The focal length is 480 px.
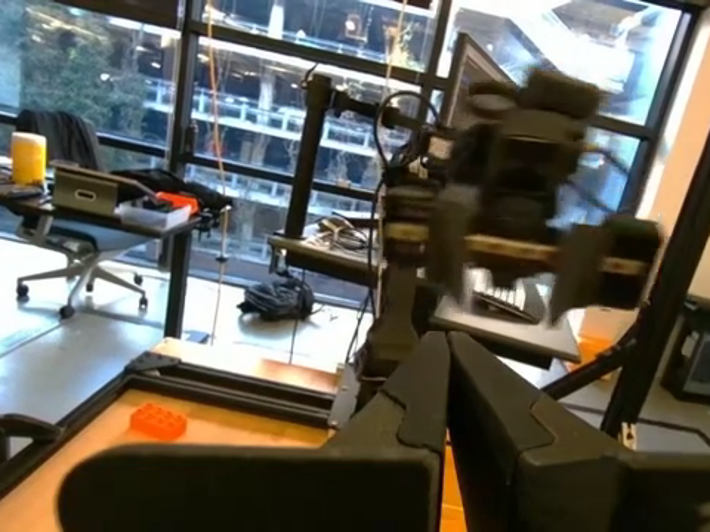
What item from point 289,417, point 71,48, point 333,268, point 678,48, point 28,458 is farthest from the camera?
point 71,48

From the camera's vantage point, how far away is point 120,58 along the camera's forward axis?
11.447 feet

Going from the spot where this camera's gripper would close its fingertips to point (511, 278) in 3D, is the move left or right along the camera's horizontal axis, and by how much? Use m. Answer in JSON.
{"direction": "right", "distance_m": 0.099}

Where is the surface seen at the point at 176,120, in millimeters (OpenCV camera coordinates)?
(-1253, -1033, 3524)

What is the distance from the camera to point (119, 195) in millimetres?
1977

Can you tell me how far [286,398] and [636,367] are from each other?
1.755 feet

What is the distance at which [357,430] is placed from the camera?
62 millimetres

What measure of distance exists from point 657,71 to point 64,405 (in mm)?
4044

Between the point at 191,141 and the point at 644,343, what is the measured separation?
3503 mm

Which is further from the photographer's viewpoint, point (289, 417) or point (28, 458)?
point (289, 417)

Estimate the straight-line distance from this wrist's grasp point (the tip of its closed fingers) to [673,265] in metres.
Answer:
0.639

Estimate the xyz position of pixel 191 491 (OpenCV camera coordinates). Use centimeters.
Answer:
(-1.2, 1.7, 3.6)

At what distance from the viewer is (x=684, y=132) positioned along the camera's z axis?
2.807 m

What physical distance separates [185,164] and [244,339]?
1.526 m

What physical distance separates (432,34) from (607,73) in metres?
1.284

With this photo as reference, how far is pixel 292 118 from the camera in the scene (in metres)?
3.493

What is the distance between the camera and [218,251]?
3489 millimetres

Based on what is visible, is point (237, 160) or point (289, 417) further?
point (237, 160)

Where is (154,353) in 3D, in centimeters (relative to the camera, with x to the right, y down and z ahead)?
(-33.1, 14.7, 82.8)

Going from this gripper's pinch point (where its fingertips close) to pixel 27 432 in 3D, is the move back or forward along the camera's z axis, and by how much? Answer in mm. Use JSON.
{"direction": "forward", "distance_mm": 483}

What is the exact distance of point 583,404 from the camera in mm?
2795

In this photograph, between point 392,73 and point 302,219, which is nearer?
point 302,219

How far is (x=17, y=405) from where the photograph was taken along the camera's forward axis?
2.026 meters

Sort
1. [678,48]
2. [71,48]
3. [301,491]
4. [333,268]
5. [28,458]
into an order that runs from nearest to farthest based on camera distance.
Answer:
[301,491] → [28,458] → [333,268] → [678,48] → [71,48]

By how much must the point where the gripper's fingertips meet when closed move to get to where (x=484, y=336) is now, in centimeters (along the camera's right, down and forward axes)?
(28.0, 14.3, 97.7)

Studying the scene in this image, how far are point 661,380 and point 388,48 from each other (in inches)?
123.15

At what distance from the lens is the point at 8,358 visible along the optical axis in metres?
2.346
